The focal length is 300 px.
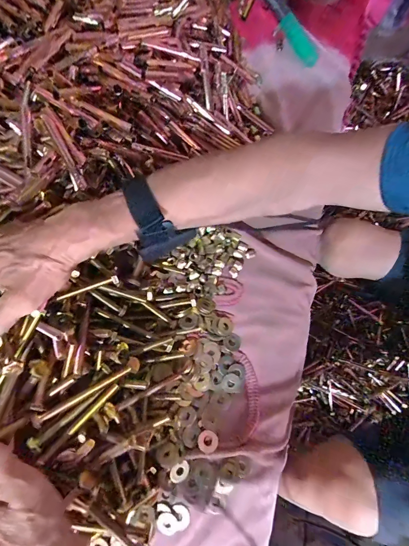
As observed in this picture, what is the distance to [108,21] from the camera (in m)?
0.38

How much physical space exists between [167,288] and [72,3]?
0.42 metres

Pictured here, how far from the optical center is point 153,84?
0.38 m

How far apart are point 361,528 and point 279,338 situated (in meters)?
0.24

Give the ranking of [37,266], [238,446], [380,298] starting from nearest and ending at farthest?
[37,266], [238,446], [380,298]

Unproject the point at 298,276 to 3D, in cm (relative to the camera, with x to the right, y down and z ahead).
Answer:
(13.7, 0.5, 43.6)

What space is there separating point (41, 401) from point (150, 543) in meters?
0.21

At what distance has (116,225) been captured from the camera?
277mm

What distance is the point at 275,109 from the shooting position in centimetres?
50.7

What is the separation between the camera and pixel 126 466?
13.42 inches

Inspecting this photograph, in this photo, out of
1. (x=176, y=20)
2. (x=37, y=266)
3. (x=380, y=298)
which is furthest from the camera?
(x=380, y=298)

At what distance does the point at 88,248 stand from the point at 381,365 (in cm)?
80.0

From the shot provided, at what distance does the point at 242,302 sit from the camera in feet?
1.40

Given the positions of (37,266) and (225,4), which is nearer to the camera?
(37,266)

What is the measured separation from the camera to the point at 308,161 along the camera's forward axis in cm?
25.3

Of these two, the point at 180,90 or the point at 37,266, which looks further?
the point at 180,90

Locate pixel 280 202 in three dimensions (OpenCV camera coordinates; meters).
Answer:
(0.070, -0.065, 0.277)

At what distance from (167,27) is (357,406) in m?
0.88

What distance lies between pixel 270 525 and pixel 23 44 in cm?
69.5

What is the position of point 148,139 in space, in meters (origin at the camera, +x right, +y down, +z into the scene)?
(-0.080, -0.191, 0.430)

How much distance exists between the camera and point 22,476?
0.872 feet

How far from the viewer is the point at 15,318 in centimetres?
28.2

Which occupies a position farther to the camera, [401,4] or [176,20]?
[401,4]
